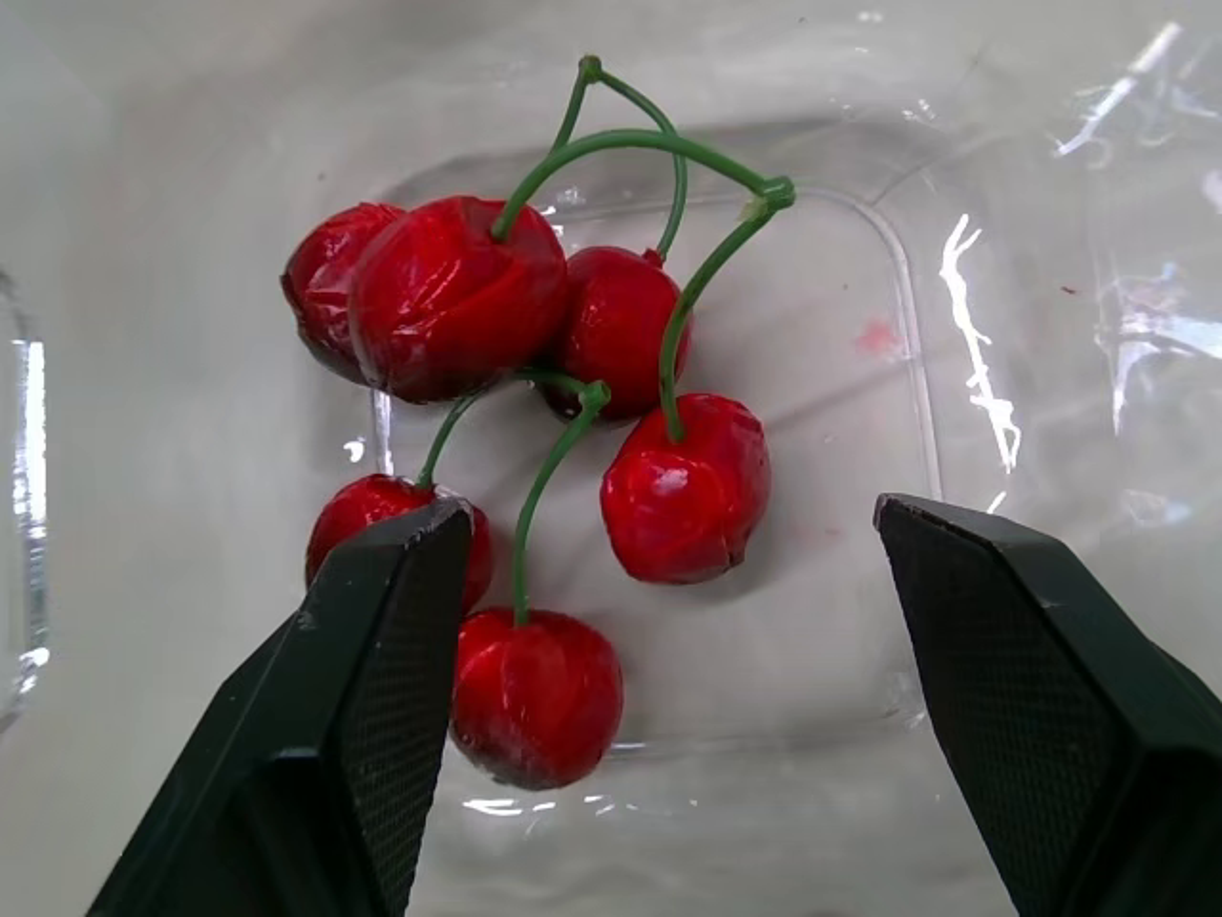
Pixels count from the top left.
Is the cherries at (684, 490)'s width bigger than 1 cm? Yes.
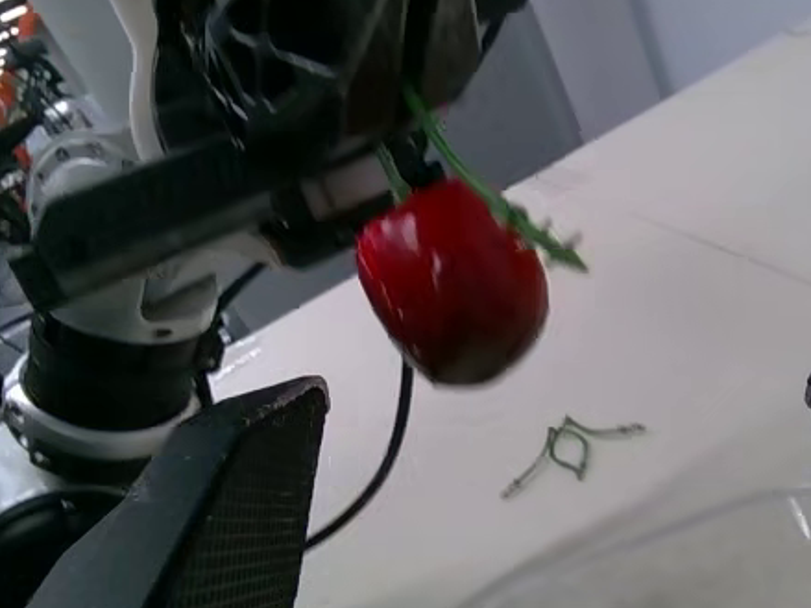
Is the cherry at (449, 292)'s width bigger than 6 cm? No.
